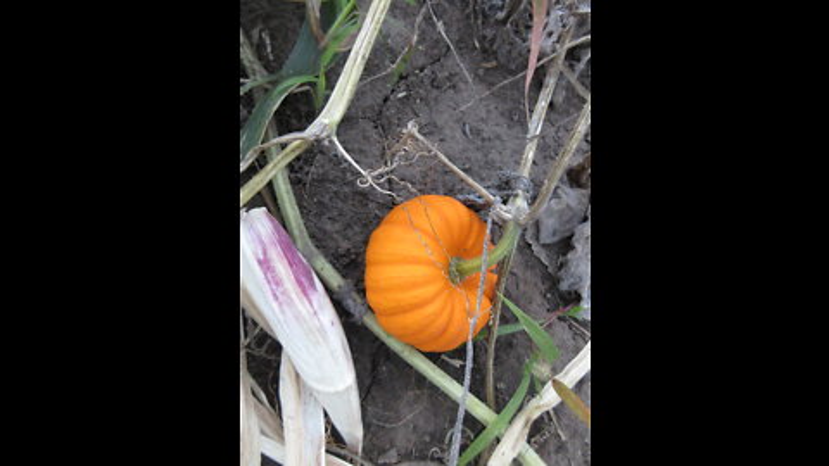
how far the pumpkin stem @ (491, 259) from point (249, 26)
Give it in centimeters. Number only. 19
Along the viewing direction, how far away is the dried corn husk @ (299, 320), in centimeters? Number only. 63
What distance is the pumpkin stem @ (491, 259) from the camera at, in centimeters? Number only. 66
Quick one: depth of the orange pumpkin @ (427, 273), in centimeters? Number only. 67
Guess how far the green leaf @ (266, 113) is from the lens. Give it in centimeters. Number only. 64
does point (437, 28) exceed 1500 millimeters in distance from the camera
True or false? false
